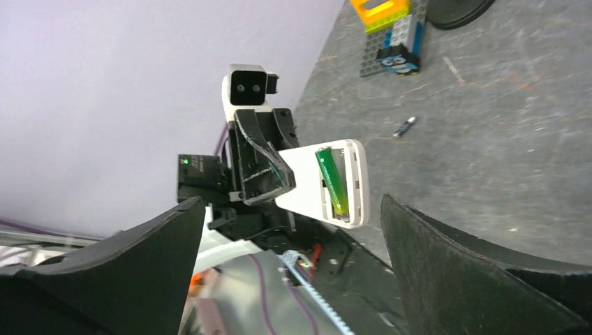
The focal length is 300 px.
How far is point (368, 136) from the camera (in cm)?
55.7
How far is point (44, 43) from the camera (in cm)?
53.4
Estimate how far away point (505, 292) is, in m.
0.06
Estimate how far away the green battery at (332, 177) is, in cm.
18.7
